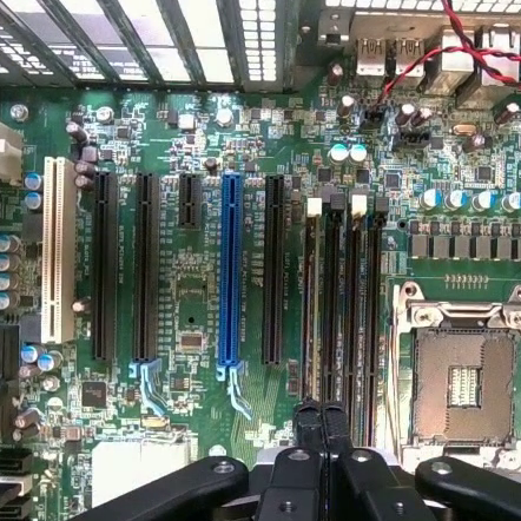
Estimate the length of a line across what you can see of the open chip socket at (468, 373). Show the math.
True span ≈ 7.2 cm
Edge pixels: (467, 448), (470, 302)
Apparent span = √((470 − 467)² + (448 − 302)²) = 146 px
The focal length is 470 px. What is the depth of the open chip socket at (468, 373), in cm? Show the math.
Depth = focal length × true span ÷ apparent span = 470 × 7.2 ÷ 146 = 23.2 cm
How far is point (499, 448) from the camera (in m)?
0.228
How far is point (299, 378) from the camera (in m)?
0.228
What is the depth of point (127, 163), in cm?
22.6
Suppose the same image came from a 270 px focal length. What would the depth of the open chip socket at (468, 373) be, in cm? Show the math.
Depth = focal length × true span ÷ apparent span = 270 × 7.2 ÷ 146 = 13.3 cm
